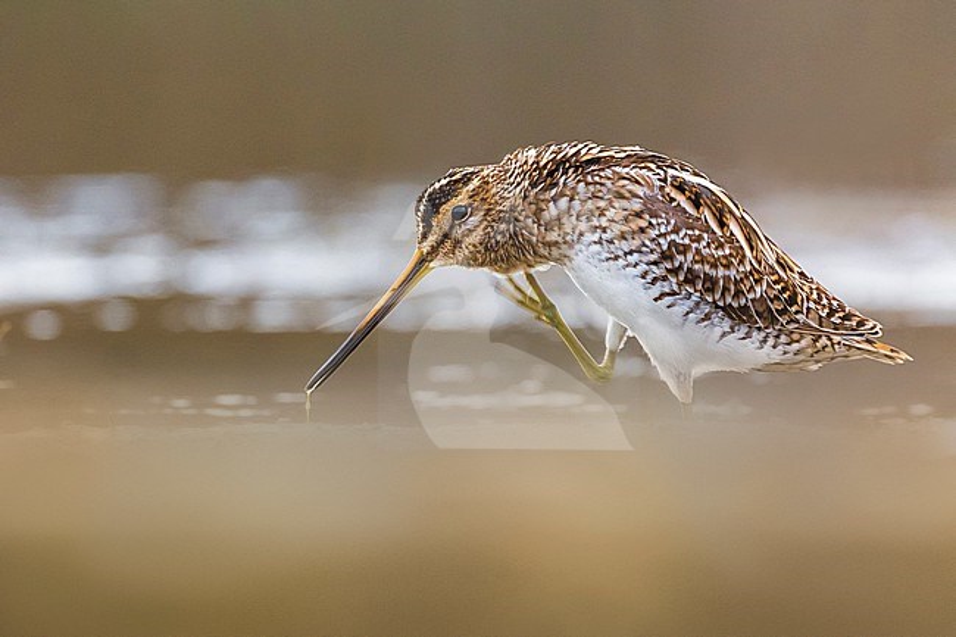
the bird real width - 88 millimetres
